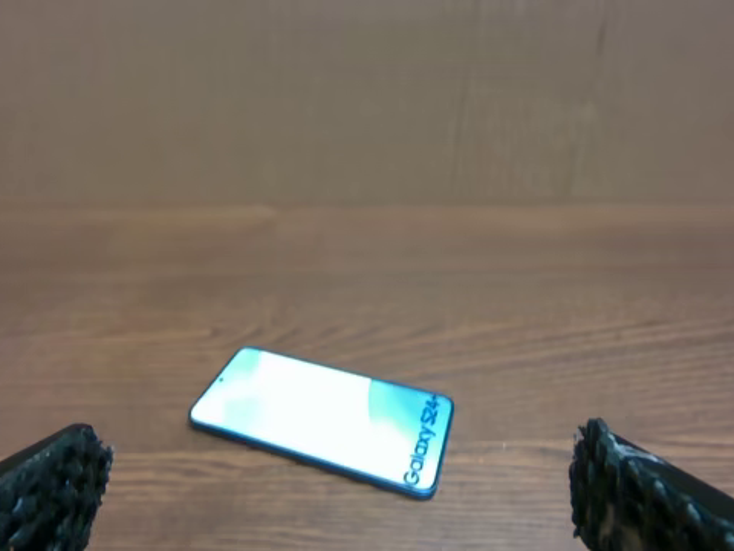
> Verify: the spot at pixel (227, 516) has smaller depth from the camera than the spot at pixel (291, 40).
Yes
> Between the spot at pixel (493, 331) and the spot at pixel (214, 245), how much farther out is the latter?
About 11.4 centimetres
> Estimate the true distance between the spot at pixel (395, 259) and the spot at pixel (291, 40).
About 26.1 centimetres
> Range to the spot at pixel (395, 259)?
About 50.2 centimetres
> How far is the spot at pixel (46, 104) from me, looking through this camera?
About 53.7 centimetres
